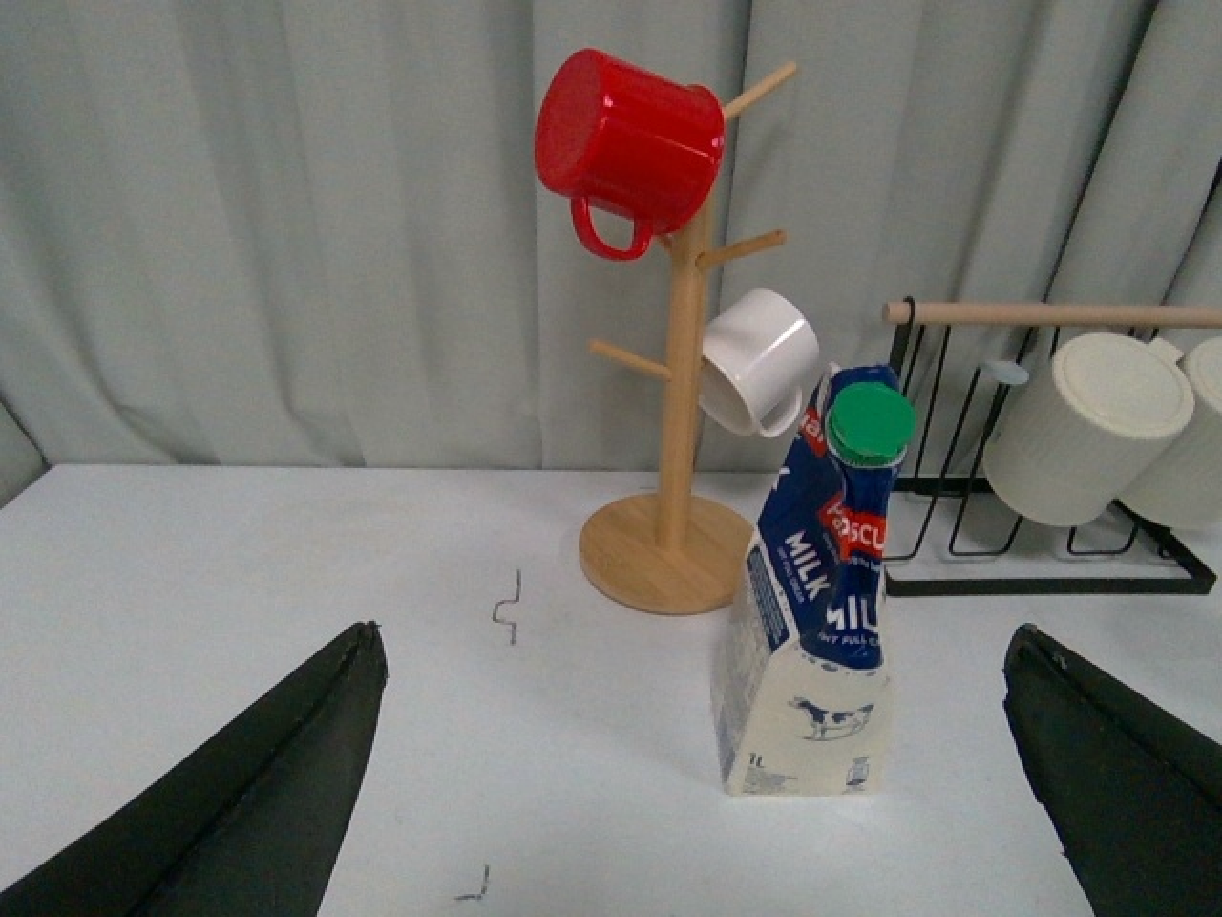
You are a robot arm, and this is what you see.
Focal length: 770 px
With a depth crop keeping only points closer than some threshold, which of the cup or the green cap at column 871, row 419 could be kept while the other is removed?
A) the green cap
B) the cup
Answer: A) the green cap
If you moved each item into the custom-cut foam slot meant for the other, which would drop in easily, the green cap at column 871, row 419 or the cup?
A) the green cap
B) the cup
Answer: A) the green cap
If the arm's fingers were set just wide enough for the green cap at column 871, row 419, would they be too wide for the cup?
A) yes
B) no
Answer: B) no
